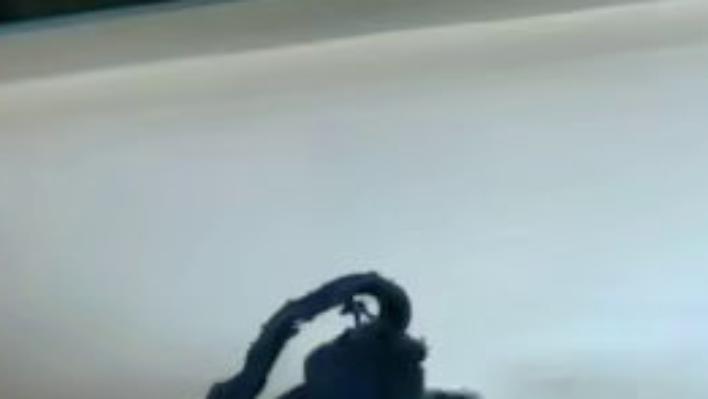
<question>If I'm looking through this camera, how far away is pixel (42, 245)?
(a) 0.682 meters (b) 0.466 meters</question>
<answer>b</answer>
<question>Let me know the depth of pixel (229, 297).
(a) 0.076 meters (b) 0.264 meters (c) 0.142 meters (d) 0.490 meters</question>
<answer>d</answer>
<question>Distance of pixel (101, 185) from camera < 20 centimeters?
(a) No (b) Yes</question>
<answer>a</answer>
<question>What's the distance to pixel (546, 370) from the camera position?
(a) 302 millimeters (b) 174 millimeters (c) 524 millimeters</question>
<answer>c</answer>
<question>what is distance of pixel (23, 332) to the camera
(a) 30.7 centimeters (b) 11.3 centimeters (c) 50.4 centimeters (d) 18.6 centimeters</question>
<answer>c</answer>
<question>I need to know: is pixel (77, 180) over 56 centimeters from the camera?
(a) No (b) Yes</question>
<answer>a</answer>
